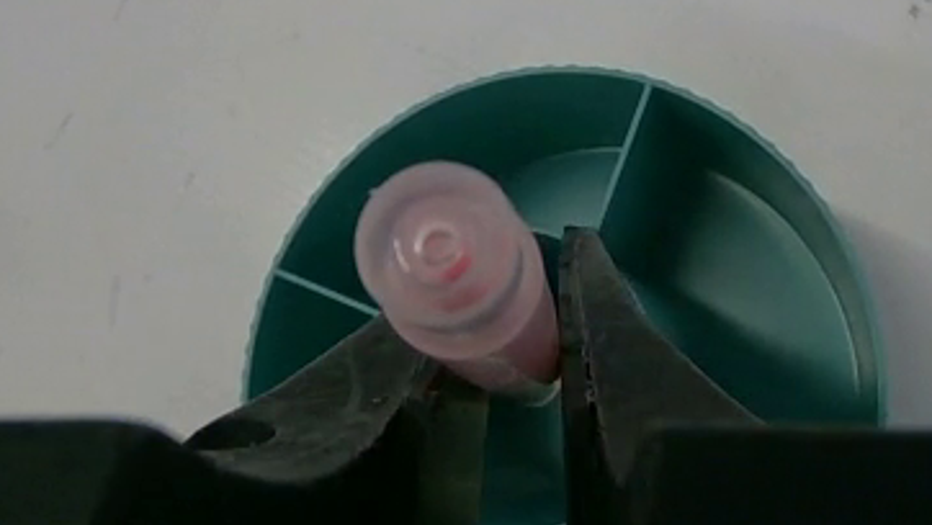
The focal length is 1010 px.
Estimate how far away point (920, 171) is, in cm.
30.8
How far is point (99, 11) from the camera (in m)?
0.403
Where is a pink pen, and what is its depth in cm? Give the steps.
Position in the image: (449, 258)
Edges: (403, 333), (534, 242)
Size in pixels = sqrt((534 - 403)^2 + (333 - 242)^2) = 160 px
Actual size ≈ 1.5 cm
Depth = focal length * actual size / size in pixels = 1010 * 1.5 / 160 = 9.5 cm
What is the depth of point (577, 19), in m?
0.350
